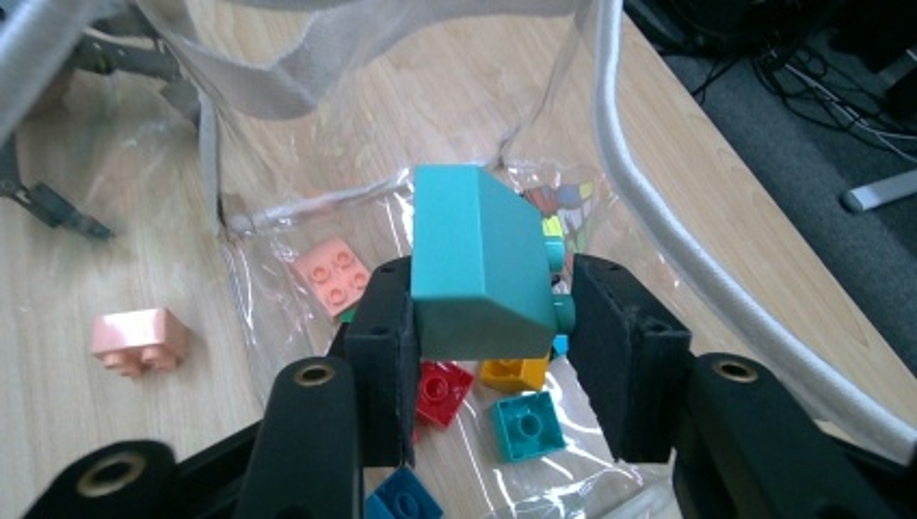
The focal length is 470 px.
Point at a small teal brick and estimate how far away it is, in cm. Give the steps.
Location: (526, 427)
Endpoints: (521, 397), (534, 456)
Size in pixels = √((534 - 521)² + (456 - 397)²) = 60 px
Physical size ≈ 3.1 cm
Depth = focal length × physical size / size in pixels = 470 × 3.1 / 60 = 24.3 cm
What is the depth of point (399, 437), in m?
0.074
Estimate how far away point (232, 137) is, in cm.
32.0
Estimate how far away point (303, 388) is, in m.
0.064
